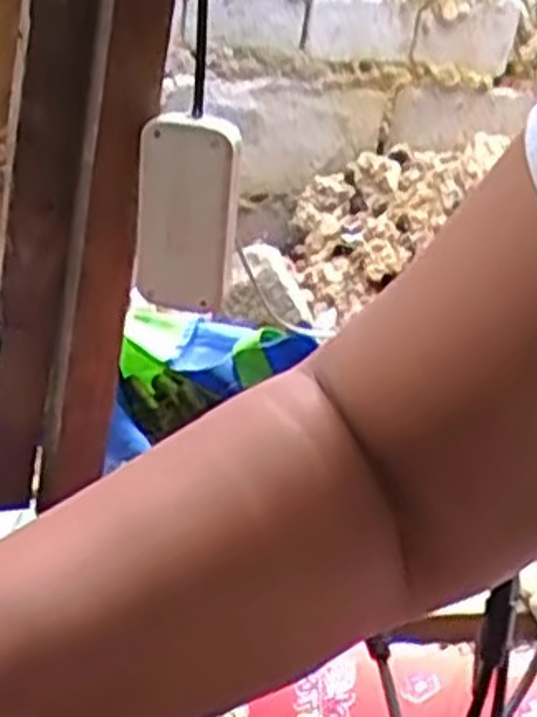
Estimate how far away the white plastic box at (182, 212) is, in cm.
60.8
